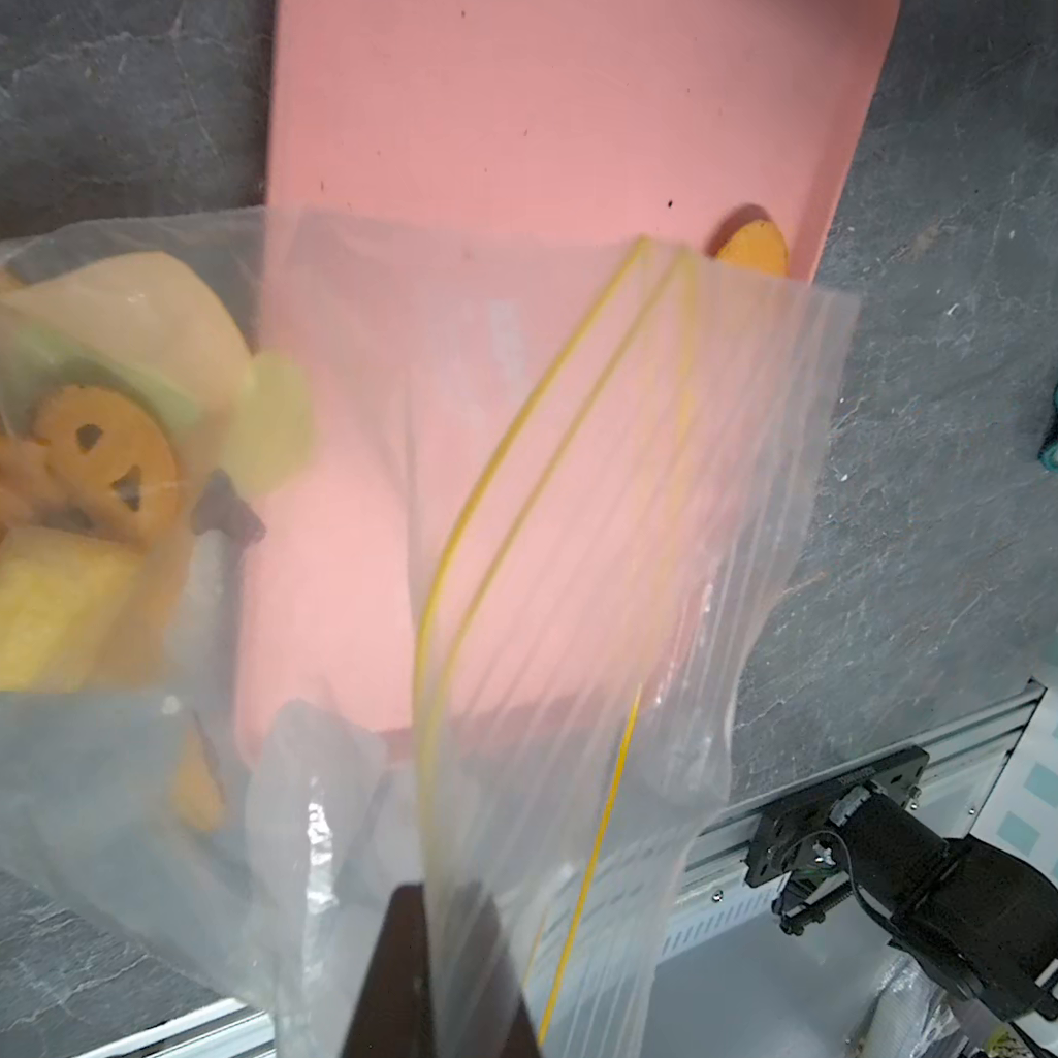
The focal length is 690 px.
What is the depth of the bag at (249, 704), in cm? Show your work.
Physical size ≈ 27.8 cm
Edges: (218, 987), (303, 212)
Size in the image = √((303 − 218)² + (987 − 212)²) = 780 px
Depth = focal length × physical size ÷ size in the image = 690 × 27.8 ÷ 780 = 24.6 cm
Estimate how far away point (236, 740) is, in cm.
24.1
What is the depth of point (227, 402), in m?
0.20
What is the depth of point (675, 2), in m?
0.21
